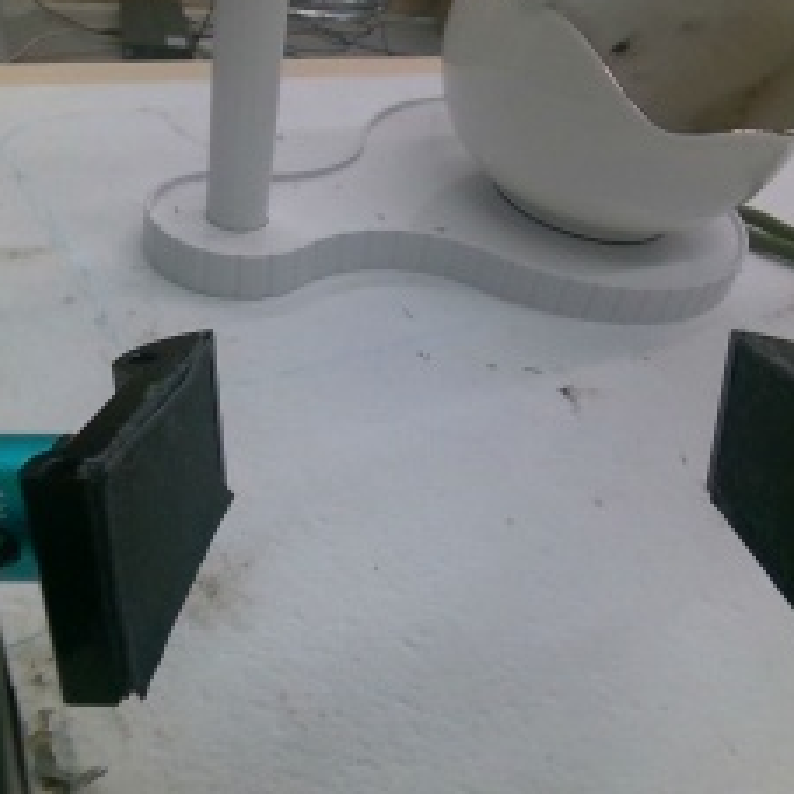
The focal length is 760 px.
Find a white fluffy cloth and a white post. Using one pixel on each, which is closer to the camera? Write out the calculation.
White fluffy cloth: pixel (694, 19), depth ≈ 26.0 cm
White post: pixel (246, 61), depth ≈ 21.9 cm
Depths: 21.9 < 26.0
Closer to the camera: white post
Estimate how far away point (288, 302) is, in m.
0.25
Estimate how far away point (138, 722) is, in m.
0.14
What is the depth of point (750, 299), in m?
0.32
